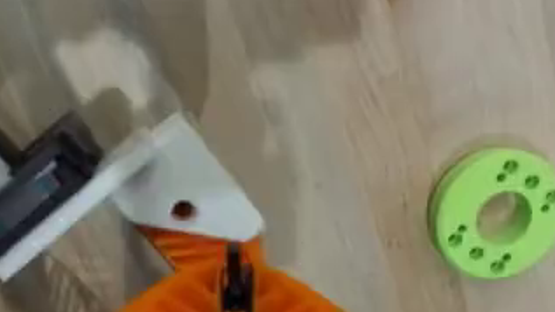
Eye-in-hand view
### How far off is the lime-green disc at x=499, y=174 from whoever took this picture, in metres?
0.415 metres.

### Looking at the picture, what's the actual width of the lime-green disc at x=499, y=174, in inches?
3.4 inches.

